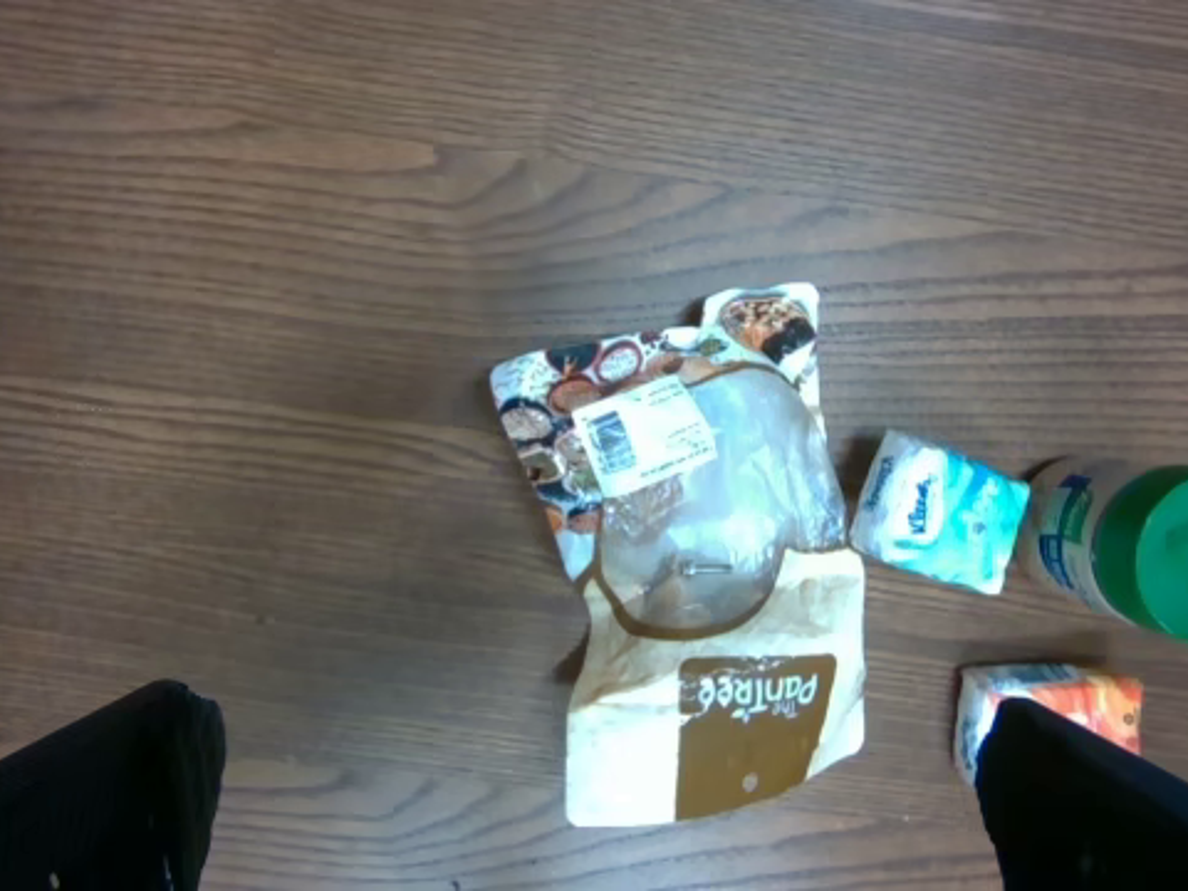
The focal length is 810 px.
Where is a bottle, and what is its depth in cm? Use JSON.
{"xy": [1171, 545], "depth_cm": 29.3}
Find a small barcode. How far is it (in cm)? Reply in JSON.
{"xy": [610, 434], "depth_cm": 31.3}
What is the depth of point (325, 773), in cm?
36.8
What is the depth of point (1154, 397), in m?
0.377
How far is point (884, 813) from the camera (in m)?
0.382
